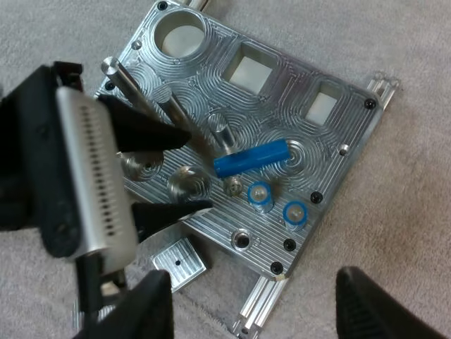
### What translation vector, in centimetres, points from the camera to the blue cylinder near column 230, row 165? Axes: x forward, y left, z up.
[36.3, 0.0, 0.9]

